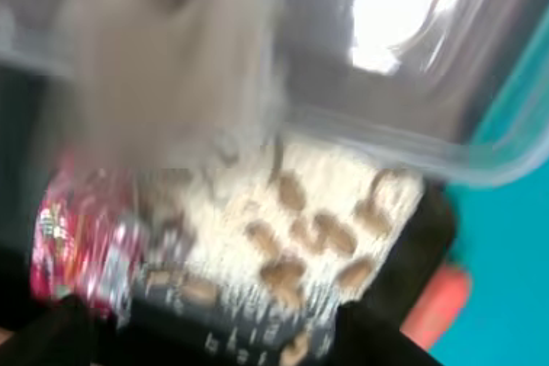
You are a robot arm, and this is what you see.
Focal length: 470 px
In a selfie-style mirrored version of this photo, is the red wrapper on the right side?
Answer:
yes
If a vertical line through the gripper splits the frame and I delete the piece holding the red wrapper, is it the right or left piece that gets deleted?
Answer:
left
